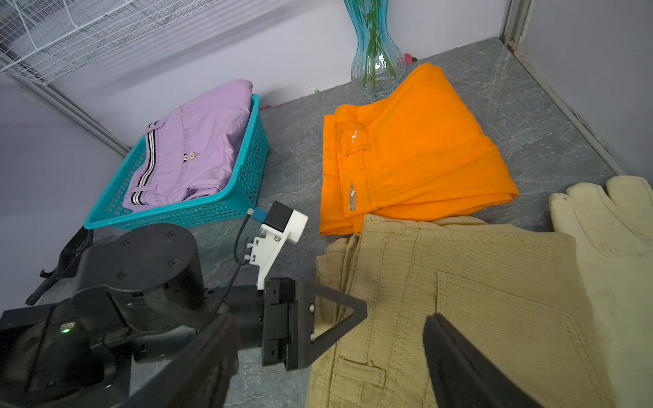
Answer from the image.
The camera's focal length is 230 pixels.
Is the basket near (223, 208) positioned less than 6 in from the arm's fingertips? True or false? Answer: False.
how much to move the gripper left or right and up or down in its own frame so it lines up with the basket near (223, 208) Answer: Left by 7.2 in, down by 4.1 in.
